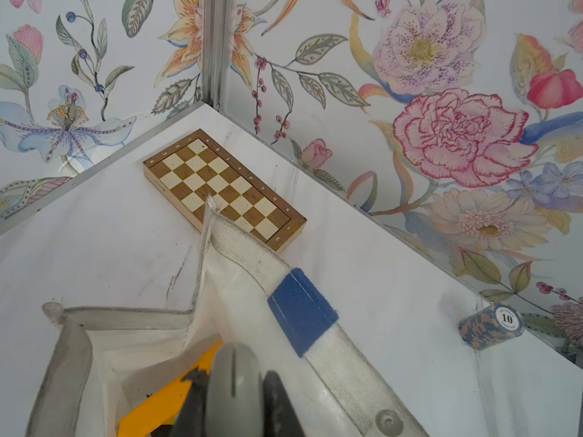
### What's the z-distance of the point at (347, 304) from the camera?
45.9 centimetres

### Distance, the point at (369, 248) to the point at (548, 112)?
25.4 centimetres

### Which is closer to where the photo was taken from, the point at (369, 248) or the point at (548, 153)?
the point at (548, 153)

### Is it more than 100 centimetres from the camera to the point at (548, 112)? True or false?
false

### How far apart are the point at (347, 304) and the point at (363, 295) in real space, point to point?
3.0 centimetres

